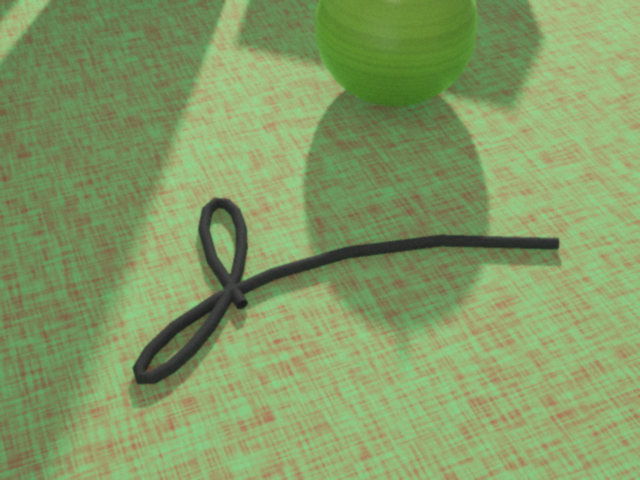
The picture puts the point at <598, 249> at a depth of 0.36 m.
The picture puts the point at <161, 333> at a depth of 0.32 m.
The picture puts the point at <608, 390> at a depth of 0.31 m.
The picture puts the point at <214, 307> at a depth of 0.33 m.
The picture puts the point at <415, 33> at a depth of 0.38 m.
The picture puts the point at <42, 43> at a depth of 0.46 m.
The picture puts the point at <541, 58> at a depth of 0.46 m.
